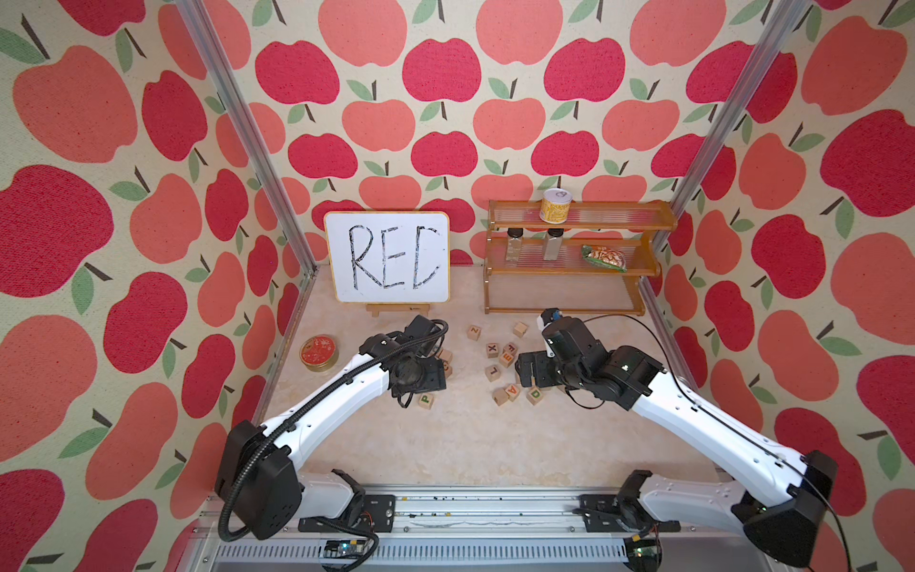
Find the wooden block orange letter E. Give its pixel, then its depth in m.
(507, 358), 0.964 m
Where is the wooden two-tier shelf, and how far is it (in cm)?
(604, 238), 116.3 cm
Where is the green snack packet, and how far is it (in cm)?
(608, 258), 96.4 cm
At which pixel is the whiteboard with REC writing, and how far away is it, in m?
(379, 257), 1.005 m
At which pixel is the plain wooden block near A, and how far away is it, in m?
(500, 396), 0.909 m
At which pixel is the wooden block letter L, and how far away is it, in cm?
(493, 372), 94.1 cm
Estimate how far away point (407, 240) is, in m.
0.981
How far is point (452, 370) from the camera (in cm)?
96.4
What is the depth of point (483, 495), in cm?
78.9
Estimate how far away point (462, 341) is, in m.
1.047
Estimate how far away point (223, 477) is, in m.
0.432
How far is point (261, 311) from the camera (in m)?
0.957
